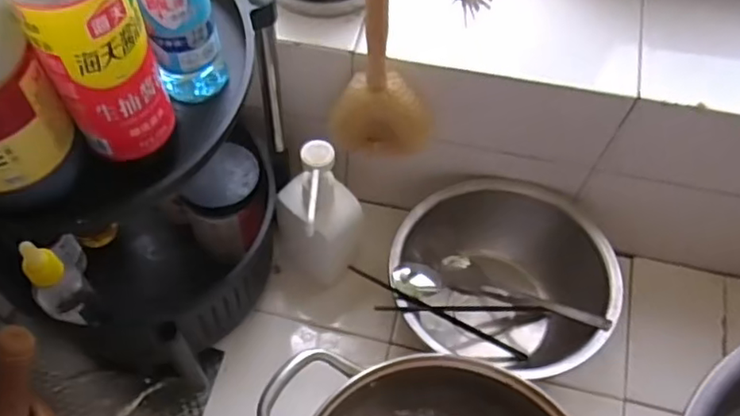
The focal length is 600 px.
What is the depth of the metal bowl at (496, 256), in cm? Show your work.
Edges: (387, 278), (623, 278)
Real size ~ 25.2 cm
Size in the image = 623 - 387 = 236 px
Distance from the camera = focal length * real size / size in the image = 600 * 25.2 / 236 = 64.1 cm
